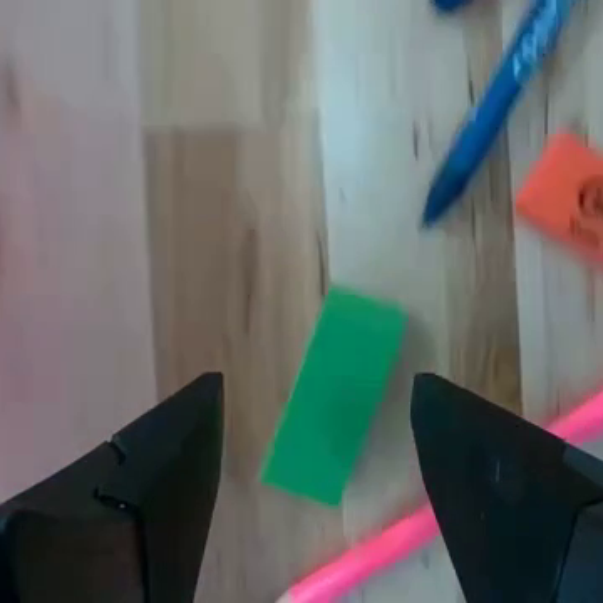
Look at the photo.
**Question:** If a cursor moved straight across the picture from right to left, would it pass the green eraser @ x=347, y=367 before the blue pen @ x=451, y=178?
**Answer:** no

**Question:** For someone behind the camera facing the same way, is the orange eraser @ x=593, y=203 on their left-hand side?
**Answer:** no

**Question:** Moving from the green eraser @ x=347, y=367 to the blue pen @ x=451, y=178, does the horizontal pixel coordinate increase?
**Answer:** yes

